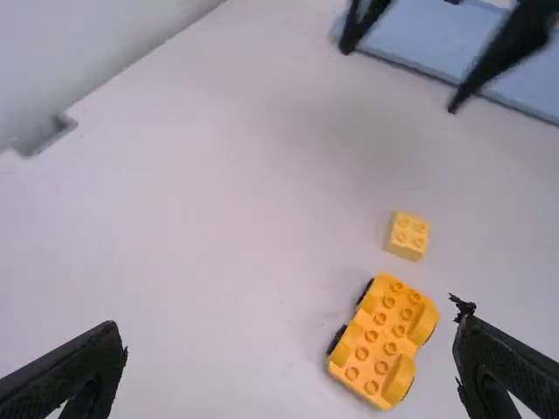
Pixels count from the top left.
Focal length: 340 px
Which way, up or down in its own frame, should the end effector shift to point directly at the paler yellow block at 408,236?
down
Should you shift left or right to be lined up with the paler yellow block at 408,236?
right
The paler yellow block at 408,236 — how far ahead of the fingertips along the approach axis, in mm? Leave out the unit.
202
